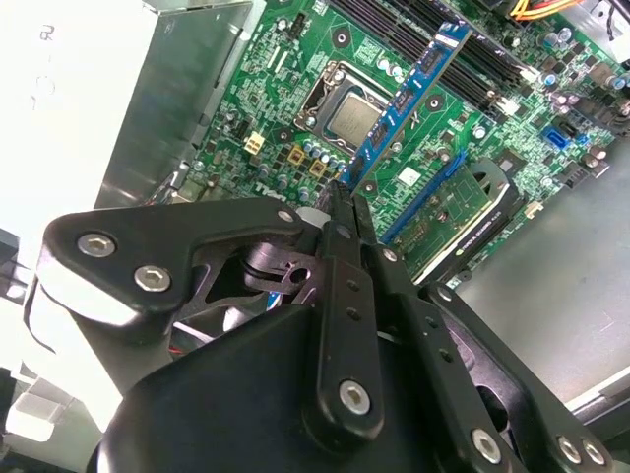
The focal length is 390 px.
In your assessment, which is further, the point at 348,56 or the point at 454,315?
the point at 348,56

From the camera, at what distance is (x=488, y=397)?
102 mm

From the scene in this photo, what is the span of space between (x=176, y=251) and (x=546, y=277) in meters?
0.264

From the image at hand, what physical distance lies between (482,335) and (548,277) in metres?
0.190

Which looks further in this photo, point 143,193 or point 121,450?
point 143,193

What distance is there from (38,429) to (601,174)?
1.392 ft

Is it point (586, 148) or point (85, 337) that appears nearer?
point (85, 337)

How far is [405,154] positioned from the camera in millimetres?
283

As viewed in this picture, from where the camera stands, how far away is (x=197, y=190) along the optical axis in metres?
0.303

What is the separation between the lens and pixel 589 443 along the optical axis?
8.6cm

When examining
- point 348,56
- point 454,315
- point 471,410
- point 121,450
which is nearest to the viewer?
point 121,450

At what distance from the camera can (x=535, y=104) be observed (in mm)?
258

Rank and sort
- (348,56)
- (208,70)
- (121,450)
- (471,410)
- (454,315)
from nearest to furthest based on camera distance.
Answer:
(121,450)
(471,410)
(454,315)
(208,70)
(348,56)

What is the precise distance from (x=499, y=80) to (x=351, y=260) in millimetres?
197

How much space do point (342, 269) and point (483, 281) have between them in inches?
10.15

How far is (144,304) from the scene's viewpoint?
69 millimetres

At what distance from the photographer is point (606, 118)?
251mm

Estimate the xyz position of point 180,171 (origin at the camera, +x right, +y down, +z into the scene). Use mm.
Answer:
(-103, -48, 302)

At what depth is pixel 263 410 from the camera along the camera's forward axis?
2.52 inches

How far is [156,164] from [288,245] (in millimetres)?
147

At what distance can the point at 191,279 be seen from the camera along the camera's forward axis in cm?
8.0

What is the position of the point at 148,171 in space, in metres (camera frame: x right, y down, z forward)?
(-0.093, -0.034, 0.218)

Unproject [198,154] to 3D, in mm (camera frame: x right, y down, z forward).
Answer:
(-87, -60, 294)
